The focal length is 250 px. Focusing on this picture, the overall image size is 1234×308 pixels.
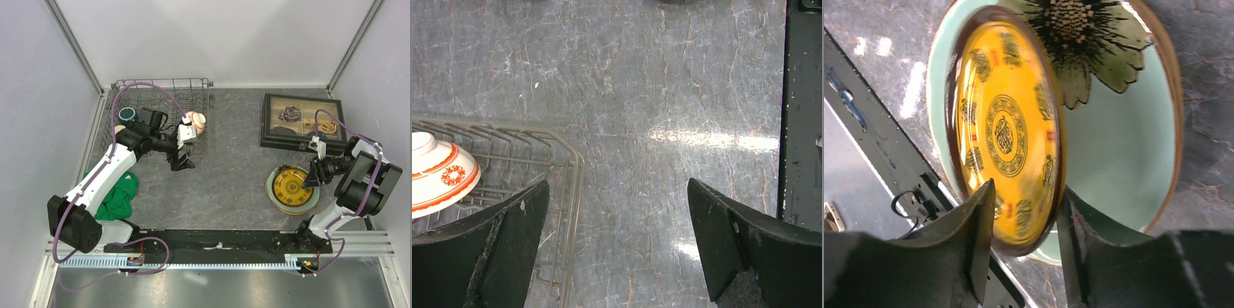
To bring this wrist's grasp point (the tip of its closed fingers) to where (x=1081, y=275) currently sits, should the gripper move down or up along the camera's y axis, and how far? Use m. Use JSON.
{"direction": "down", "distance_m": 0.023}

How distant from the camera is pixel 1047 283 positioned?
0.806 feet

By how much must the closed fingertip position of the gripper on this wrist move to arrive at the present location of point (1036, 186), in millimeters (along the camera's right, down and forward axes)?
(7, -1, 2)

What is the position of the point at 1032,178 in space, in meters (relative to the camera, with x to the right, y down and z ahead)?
(0.003, 0.015, 0.154)

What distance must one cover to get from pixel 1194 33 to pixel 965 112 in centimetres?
15.9

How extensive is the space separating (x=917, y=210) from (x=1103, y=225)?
322 millimetres

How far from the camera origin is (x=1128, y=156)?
0.14 metres

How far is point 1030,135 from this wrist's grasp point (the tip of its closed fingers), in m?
0.03

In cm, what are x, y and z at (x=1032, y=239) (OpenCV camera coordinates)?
(0.3, 5.0, 14.9)

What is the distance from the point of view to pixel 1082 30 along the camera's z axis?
13.6cm

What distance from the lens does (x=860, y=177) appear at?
44.4 cm

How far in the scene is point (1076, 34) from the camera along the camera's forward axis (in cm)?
13.9

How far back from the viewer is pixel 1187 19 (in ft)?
0.42

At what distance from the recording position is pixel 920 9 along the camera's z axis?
24.3 cm

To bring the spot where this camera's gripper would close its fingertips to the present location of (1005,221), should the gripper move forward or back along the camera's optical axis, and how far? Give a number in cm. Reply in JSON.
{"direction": "forward", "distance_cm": 2.3}

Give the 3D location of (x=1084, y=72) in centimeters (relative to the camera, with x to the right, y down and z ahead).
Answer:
(3.3, -4.8, 14.5)

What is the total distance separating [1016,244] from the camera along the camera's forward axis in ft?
0.53

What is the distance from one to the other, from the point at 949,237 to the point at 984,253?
58mm

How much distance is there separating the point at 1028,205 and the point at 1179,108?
0.10 meters

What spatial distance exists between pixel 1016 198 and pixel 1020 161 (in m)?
0.03

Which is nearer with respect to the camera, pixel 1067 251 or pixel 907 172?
pixel 1067 251

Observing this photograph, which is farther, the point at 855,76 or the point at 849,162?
the point at 849,162

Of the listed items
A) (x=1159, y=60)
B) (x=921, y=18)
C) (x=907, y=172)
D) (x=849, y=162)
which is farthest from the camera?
(x=849, y=162)

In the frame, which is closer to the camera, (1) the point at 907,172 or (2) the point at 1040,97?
(2) the point at 1040,97

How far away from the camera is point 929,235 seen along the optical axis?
76 mm

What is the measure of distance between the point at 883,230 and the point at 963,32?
0.42 metres

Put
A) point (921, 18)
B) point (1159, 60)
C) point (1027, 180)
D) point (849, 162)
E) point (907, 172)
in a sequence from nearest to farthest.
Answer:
point (1159, 60) → point (1027, 180) → point (921, 18) → point (907, 172) → point (849, 162)
